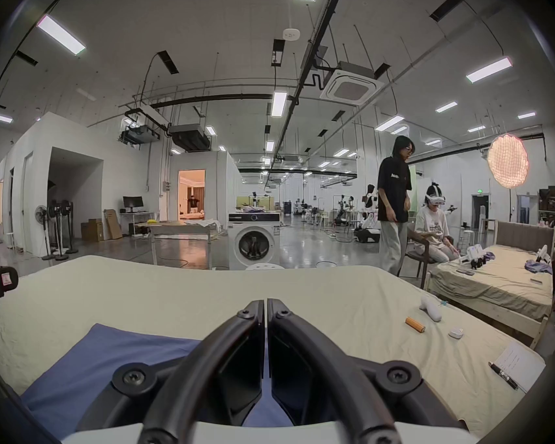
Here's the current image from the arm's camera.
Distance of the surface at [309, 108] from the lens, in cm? 683.5cm
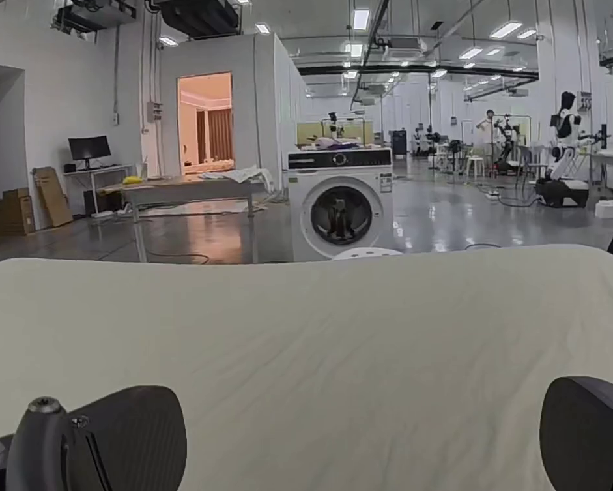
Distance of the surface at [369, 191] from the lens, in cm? 199.8cm
